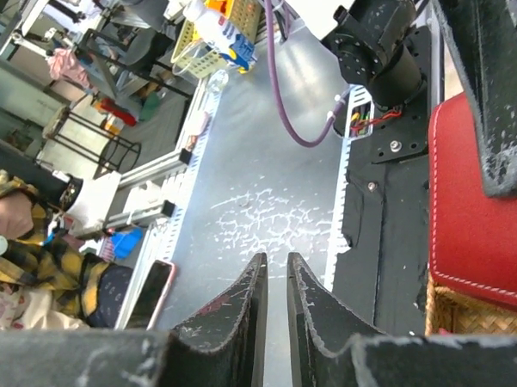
Question for the scene: gripper goes 10 centimetres ahead in its facing direction — is the brown woven tray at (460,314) still beyond it?
No.

Should the TCP slide left or right to align with the brown woven tray? Reply in plain English.
Looks like right.

